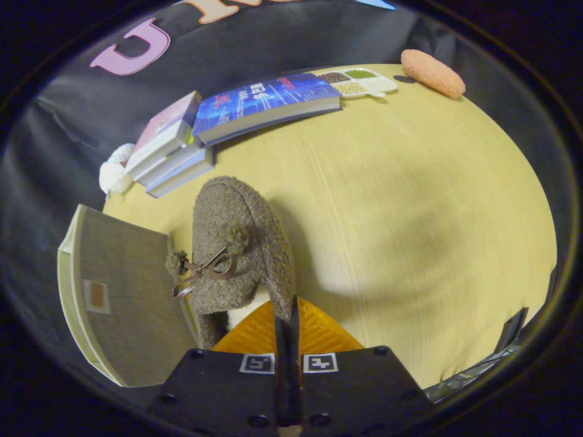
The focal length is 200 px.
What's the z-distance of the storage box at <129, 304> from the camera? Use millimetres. Approx. 150 millimetres
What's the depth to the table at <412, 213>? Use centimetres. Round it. Approx. 19 centimetres
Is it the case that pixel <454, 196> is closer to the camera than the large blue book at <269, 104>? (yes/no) Yes
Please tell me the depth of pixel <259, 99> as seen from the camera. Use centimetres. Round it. Approx. 30 centimetres
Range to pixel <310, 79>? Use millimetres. Approx. 318 millimetres
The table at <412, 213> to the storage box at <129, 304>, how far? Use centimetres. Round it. Approx. 35 centimetres
